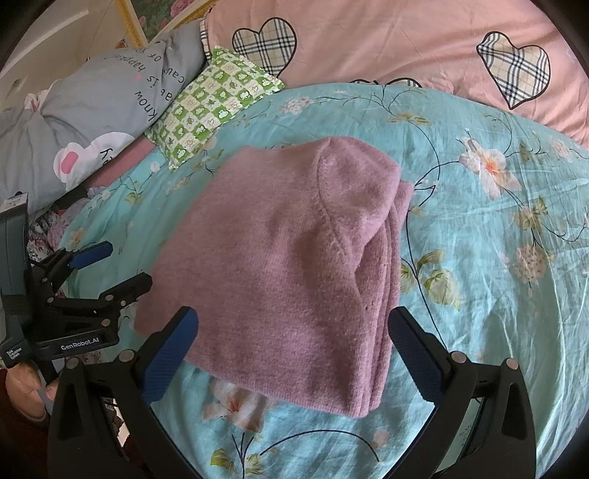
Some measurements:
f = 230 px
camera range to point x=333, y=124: 34.6 cm.
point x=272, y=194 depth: 20.6 cm.
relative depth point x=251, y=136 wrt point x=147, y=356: 36.4 cm.
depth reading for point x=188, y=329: 9.2 cm.
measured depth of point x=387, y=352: 13.2 cm.
